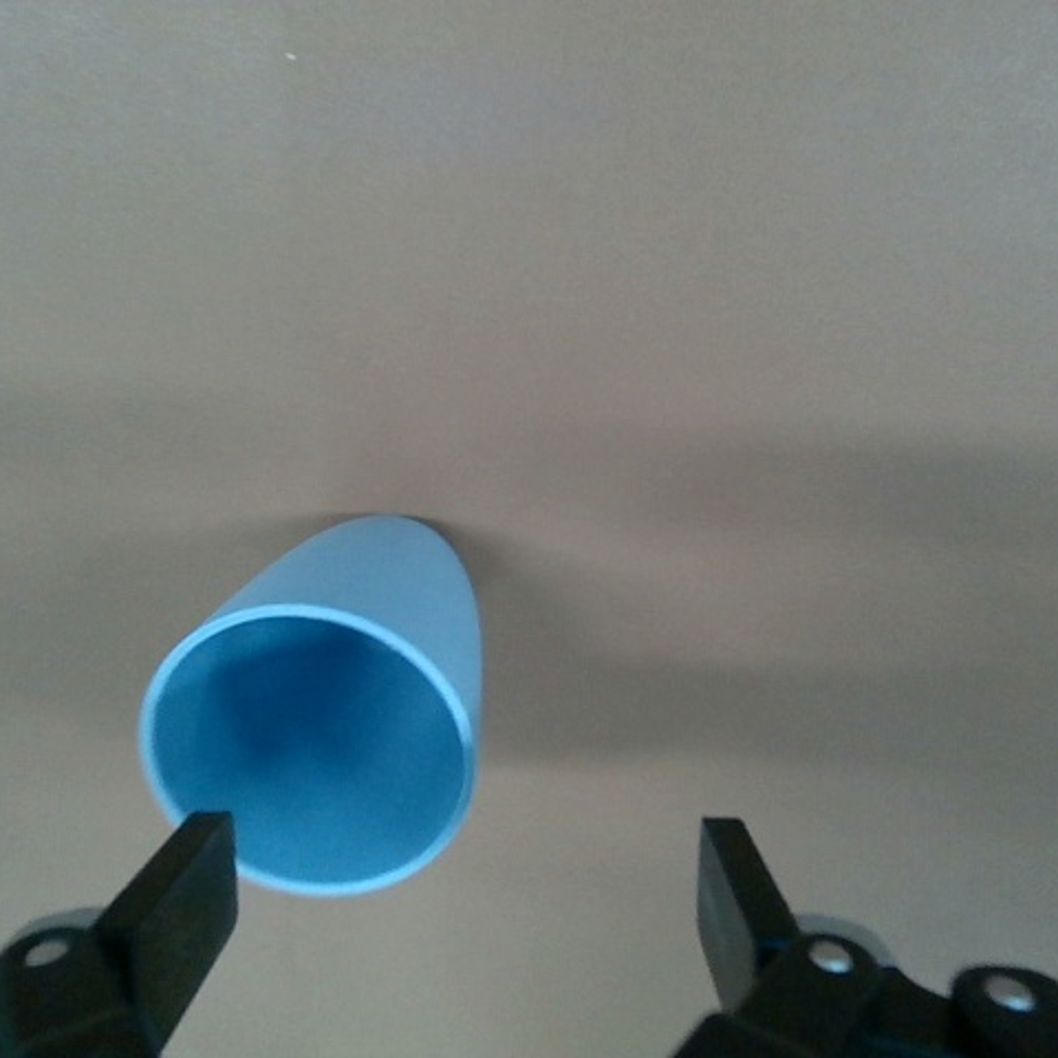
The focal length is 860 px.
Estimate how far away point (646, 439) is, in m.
0.277
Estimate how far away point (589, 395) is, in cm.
27.2
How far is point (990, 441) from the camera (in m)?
0.274
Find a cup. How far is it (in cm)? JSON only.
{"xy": [316, 715], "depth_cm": 26.0}
